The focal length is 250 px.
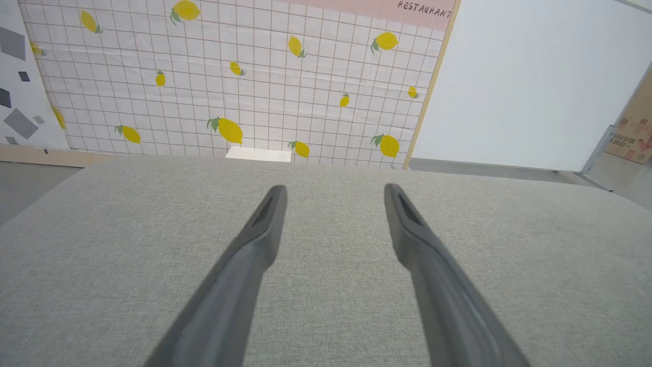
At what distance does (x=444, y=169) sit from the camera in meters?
1.251

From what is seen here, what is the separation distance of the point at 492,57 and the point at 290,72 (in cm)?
82.8

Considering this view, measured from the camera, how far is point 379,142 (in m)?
0.962

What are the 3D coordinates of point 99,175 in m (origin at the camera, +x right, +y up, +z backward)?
(-0.320, -0.001, -0.350)

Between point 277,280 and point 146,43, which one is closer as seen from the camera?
point 277,280

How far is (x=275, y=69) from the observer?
80.4cm

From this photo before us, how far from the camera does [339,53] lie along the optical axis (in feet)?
2.603

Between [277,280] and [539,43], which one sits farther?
[539,43]

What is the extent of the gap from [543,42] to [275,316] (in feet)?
4.526

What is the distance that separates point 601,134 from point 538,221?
1441 millimetres

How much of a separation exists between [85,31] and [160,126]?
328 millimetres

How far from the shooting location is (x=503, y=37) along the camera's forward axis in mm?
955

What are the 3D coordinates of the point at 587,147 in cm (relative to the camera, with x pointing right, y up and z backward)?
(138.8, 14.5, -124.8)

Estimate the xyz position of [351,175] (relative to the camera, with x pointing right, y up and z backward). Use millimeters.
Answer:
(47, -1, -417)

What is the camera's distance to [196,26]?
2.367 feet

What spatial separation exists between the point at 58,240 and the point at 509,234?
516mm

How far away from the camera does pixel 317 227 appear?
291 millimetres

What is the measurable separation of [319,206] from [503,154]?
1298mm

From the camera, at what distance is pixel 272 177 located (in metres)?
0.383

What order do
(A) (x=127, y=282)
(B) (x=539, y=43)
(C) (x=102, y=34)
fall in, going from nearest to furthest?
(A) (x=127, y=282), (C) (x=102, y=34), (B) (x=539, y=43)

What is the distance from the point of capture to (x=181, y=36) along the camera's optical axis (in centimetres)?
73.2

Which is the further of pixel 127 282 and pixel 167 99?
pixel 167 99

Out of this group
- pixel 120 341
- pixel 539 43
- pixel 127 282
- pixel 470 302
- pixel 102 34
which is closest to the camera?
pixel 470 302
